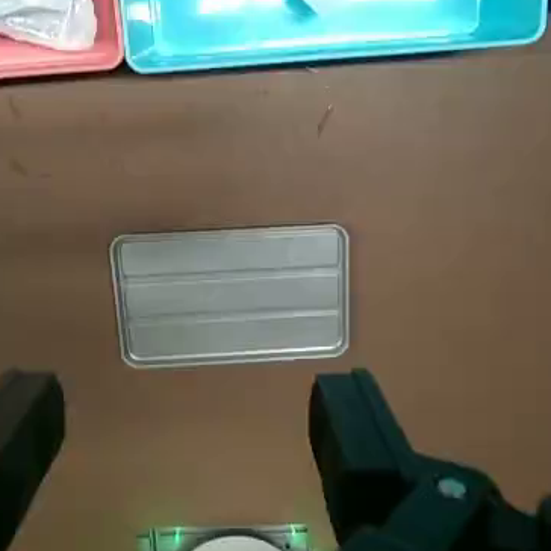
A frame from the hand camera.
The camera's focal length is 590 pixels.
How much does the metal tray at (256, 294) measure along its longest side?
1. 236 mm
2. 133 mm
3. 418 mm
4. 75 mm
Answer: 1
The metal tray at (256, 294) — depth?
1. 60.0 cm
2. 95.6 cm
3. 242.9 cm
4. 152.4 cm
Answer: 1
